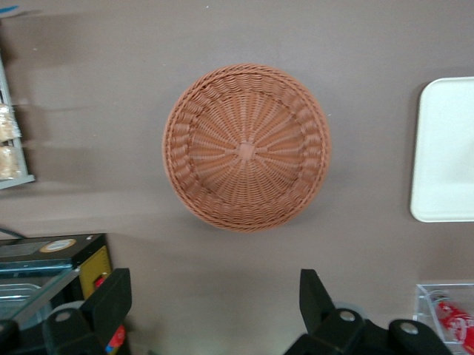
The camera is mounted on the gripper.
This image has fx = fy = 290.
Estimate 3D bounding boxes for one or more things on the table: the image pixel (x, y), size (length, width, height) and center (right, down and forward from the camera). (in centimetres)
1. round wicker basket: [246, 147], [28.4, 28.2, 5.7], [1.7, -5.0, 52.9] cm

